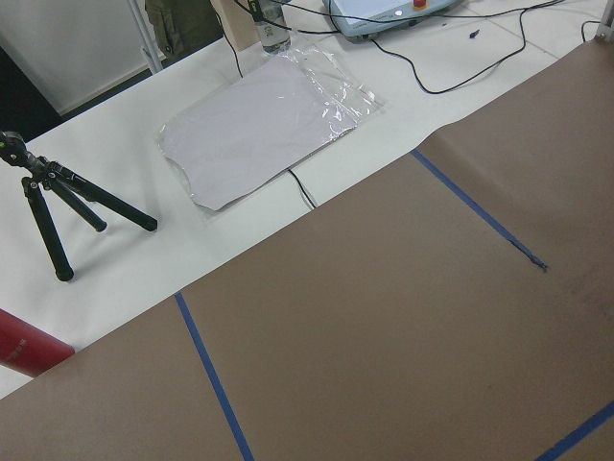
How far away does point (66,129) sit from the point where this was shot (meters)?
1.047 meters.
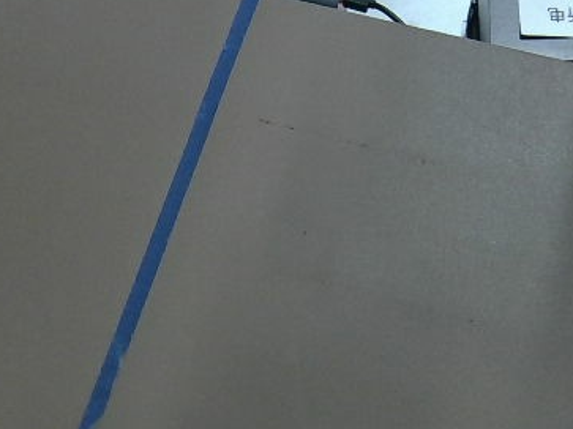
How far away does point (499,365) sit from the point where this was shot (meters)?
0.362 meters.
